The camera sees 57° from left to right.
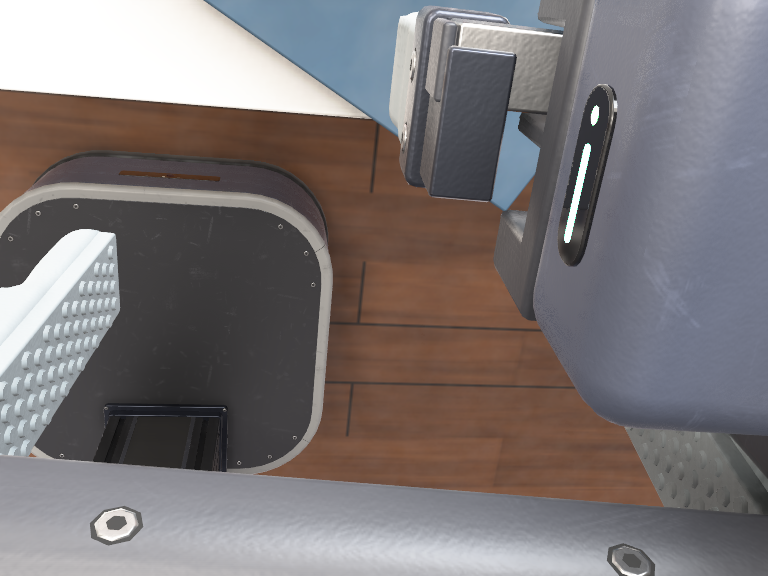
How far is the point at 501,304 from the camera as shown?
4.520 ft

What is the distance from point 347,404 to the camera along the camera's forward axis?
1430 millimetres

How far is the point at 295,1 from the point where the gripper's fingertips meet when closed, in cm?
28.5

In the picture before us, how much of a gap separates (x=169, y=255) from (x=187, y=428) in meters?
0.262

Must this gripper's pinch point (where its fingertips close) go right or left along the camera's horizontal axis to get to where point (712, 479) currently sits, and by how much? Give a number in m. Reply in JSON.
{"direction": "right", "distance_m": 0.057}

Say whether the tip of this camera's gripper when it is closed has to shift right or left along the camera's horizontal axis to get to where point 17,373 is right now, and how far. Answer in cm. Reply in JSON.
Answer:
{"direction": "left", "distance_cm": 5.3}

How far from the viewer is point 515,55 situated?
91mm

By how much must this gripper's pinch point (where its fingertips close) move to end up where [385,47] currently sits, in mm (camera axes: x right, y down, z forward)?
(5, -141, 247)

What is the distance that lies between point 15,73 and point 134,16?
0.079 meters

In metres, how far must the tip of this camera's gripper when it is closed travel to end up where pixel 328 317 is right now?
0.906

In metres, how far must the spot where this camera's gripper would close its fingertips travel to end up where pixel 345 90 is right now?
0.281

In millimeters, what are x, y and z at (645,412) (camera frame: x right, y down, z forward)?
(26, 12, 70)

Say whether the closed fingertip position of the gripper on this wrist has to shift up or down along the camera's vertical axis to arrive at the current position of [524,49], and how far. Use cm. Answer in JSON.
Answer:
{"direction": "up", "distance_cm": 3.3}

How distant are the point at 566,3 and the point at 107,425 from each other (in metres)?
1.074

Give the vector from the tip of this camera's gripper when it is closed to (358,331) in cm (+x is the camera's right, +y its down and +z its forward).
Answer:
(-4.4, 8.1, 120.0)

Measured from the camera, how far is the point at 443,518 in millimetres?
73

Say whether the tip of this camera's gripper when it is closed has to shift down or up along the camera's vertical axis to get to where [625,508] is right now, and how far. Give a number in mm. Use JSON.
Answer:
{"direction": "down", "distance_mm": 22}

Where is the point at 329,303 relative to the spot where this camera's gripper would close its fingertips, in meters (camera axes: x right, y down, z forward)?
(-0.076, 0.021, 0.892)

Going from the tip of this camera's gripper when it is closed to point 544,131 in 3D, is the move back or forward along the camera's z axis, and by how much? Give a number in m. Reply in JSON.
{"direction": "back", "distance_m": 0.072}

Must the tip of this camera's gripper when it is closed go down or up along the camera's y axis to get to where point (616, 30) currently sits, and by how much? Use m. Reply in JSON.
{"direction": "up", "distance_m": 0.027}
